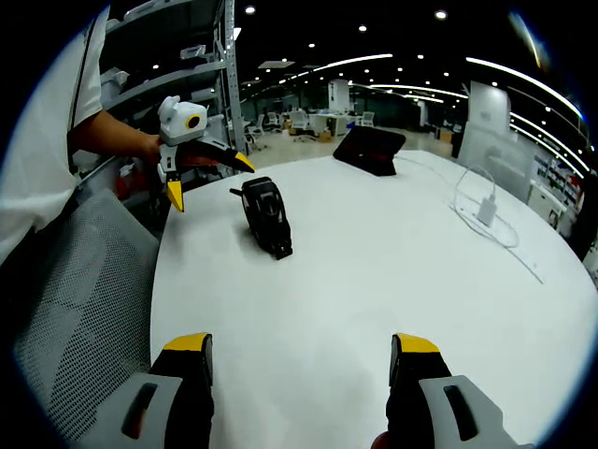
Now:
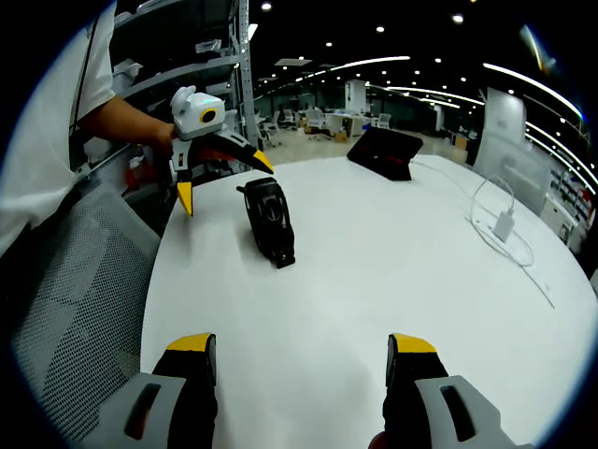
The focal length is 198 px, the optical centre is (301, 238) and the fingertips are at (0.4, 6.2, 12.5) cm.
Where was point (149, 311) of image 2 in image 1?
[153, 312]
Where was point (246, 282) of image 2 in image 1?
[247, 275]
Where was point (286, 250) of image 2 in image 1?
[284, 242]
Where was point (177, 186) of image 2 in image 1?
[168, 186]
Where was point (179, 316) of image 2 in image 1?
[186, 312]
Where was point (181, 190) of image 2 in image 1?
[173, 189]
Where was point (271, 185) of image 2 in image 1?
[267, 183]
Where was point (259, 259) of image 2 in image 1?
[258, 253]
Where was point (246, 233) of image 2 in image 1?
[243, 230]
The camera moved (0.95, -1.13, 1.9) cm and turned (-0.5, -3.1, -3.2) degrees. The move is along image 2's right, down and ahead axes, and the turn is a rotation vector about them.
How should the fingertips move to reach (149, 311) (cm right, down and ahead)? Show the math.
Same point in image 1: (153, 312)
Lens distortion: too large to triangulate
Depth by eye ~ 17.8 cm
Right of the camera ~ -18.7 cm
Down from the camera ~ 8.9 cm
Offset = (right, down, depth) - fingertips = (-18.7, 8.9, 17.8) - (0.4, 6.2, 12.5) = (-19.1, 2.7, 5.3) cm
Would the fingertips close on that exact spot? no
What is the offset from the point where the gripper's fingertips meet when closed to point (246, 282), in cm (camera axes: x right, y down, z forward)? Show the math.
Same point in image 1: (247, 275)
Lens distortion: too large to triangulate
Depth by eye ~ 21.9 cm
Right of the camera ~ -6.4 cm
Down from the camera ~ 5.2 cm
Offset = (right, down, depth) - fingertips = (-6.4, 5.2, 21.9) - (0.4, 6.2, 12.5) = (-6.8, -1.0, 9.4) cm
Would the fingertips close on that exact spot? no
